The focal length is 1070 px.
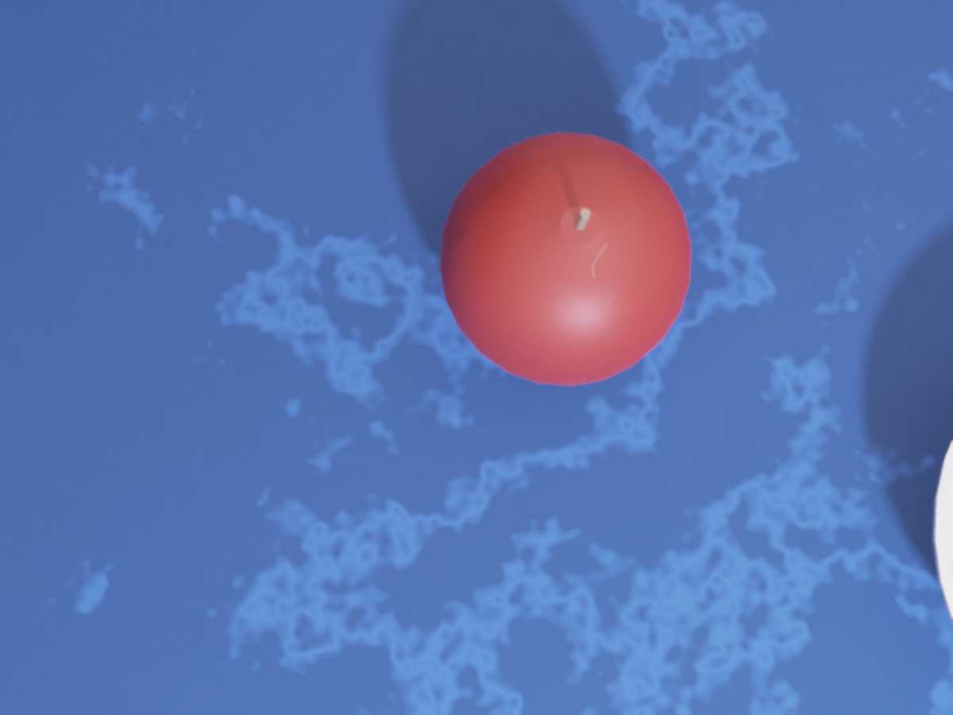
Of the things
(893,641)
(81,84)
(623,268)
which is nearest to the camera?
(623,268)

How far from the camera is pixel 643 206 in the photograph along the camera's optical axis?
0.942 ft

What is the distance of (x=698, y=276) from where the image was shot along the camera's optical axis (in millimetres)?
350

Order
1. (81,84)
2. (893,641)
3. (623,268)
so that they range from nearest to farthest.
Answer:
(623,268), (893,641), (81,84)

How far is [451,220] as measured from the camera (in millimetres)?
301

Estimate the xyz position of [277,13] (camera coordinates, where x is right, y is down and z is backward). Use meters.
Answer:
(-0.067, -0.116, -0.361)

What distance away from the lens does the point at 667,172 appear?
0.356 m

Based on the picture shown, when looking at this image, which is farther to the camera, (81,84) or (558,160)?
(81,84)

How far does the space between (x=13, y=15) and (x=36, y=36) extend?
0.035 feet

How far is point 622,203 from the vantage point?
284 millimetres

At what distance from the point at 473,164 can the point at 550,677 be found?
16.5 cm

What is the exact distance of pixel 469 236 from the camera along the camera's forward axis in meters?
0.291

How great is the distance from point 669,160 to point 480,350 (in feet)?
0.333

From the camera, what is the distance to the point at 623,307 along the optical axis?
0.933 feet

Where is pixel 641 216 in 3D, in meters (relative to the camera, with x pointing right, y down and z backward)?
(0.044, -0.038, -0.285)

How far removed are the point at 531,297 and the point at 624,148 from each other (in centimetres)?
5.5

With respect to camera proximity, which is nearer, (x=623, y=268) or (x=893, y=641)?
(x=623, y=268)

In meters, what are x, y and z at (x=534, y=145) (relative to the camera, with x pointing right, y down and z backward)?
(0.016, -0.059, -0.297)

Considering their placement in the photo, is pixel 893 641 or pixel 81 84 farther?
pixel 81 84

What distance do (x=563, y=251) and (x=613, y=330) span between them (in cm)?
2.6

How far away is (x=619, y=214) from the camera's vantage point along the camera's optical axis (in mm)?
283

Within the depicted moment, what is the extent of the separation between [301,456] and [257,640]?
57mm

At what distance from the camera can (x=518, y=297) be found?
0.931 feet
